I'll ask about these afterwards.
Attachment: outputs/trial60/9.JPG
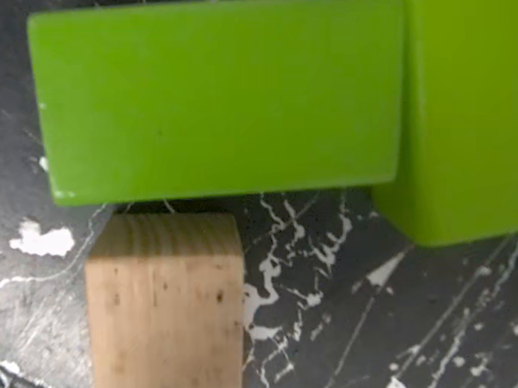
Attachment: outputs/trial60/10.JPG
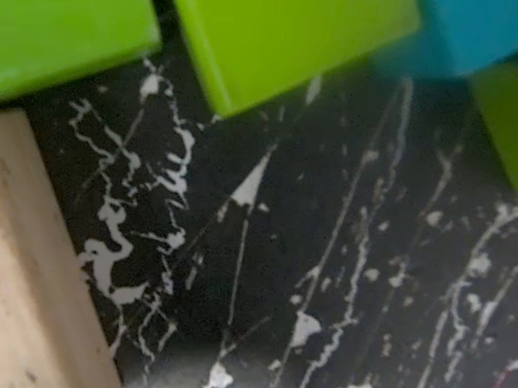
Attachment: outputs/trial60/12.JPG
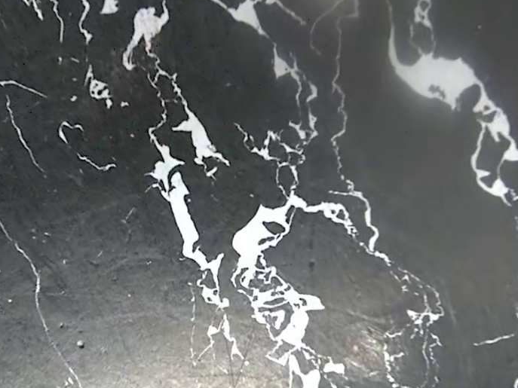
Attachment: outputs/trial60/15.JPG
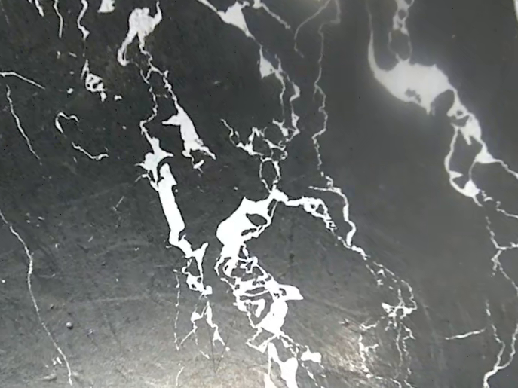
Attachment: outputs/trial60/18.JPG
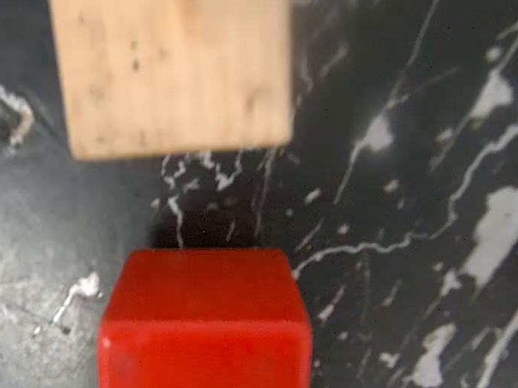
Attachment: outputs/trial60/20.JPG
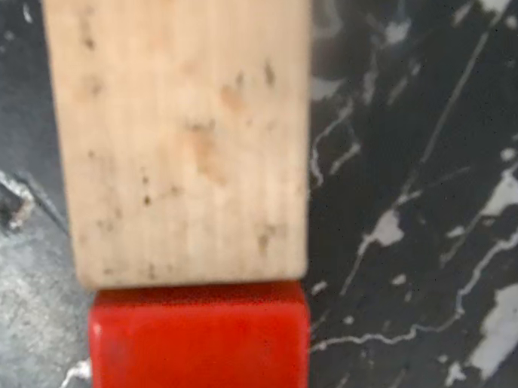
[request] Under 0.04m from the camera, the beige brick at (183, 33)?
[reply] No.
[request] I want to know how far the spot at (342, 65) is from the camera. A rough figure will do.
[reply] Depth: 0.09m.
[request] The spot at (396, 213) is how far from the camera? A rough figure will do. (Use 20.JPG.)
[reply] 0.10m.
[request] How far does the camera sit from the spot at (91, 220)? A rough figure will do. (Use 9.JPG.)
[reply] 0.12m, roughly.
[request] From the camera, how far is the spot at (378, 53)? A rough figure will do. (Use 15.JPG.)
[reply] Maybe 0.19m.
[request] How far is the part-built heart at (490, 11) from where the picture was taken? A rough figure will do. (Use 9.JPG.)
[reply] Depth: 0.09m.
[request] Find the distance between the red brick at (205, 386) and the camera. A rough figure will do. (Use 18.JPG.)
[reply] 0.07m or so.
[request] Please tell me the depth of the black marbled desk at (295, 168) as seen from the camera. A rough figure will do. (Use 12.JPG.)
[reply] It's 0.18m away.
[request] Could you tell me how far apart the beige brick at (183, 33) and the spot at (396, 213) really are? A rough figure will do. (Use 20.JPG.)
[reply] I get 0.05m.
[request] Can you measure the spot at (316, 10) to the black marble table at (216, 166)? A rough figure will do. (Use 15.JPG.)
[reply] I'd say 0.06m.
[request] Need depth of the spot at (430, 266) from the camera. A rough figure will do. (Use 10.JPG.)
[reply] Its depth is about 0.11m.
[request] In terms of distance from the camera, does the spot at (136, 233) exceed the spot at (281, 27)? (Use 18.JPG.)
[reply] Yes.
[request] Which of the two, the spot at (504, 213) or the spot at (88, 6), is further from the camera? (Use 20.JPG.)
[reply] The spot at (504, 213) is further away.
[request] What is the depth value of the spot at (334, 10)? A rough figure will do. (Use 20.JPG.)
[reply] 0.09m or so.
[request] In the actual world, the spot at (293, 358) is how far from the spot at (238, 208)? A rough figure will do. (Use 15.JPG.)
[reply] It's about 0.06m.
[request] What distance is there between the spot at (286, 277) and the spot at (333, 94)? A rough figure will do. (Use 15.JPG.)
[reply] About 0.07m apart.
